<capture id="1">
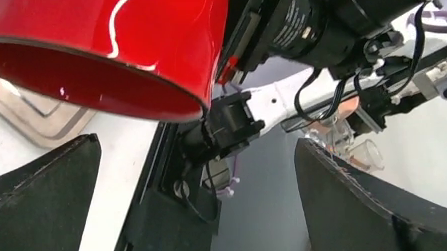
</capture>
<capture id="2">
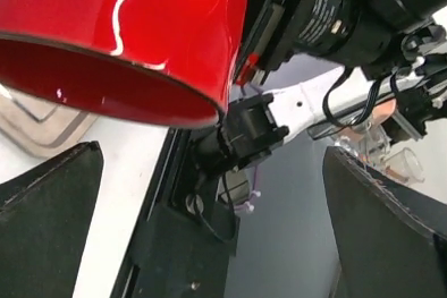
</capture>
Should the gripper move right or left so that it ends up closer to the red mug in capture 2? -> left
